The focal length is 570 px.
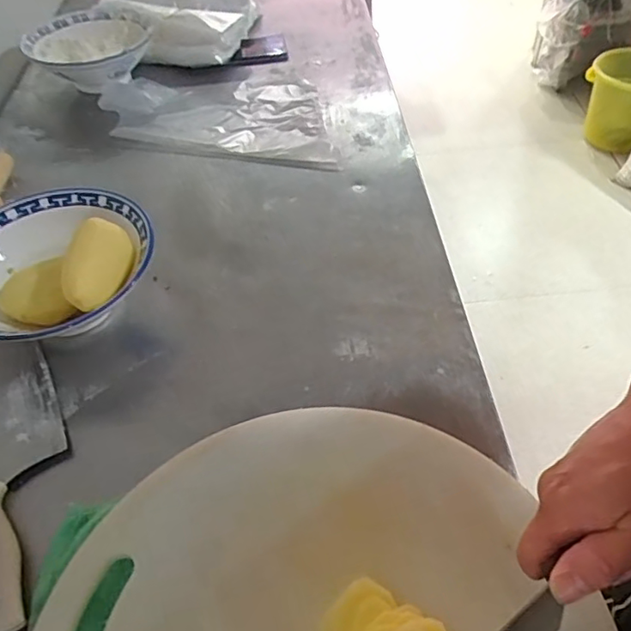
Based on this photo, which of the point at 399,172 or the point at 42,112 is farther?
the point at 42,112

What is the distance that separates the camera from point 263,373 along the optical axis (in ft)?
1.75

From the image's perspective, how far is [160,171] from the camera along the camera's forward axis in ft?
2.45

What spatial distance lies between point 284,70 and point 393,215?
39.9 cm

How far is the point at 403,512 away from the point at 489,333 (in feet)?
4.24

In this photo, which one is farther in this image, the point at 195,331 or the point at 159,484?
the point at 195,331

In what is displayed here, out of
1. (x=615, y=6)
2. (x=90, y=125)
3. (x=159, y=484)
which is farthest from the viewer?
(x=615, y=6)

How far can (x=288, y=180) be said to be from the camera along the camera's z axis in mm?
724

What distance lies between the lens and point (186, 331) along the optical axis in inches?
22.52

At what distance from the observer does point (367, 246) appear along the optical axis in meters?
0.64

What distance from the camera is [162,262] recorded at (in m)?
0.63

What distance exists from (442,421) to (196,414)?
0.712 ft

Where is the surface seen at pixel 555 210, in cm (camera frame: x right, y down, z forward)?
(86.4, -37.8, 201.4)

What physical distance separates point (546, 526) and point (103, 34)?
94.3 cm

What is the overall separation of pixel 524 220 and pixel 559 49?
3.417 ft

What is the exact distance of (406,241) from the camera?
64.1 cm

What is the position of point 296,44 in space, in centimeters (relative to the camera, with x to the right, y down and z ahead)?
(-3.3, -48.1, 100.8)

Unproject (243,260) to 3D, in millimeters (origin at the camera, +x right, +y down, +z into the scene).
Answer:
(-80, -61, 635)

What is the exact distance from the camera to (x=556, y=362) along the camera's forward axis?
1.56 m

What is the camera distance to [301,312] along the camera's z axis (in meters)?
0.58

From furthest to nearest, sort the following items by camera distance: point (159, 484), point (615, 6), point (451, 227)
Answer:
point (615, 6), point (451, 227), point (159, 484)

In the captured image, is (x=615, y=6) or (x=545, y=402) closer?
(x=545, y=402)

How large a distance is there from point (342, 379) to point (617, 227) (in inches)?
69.01
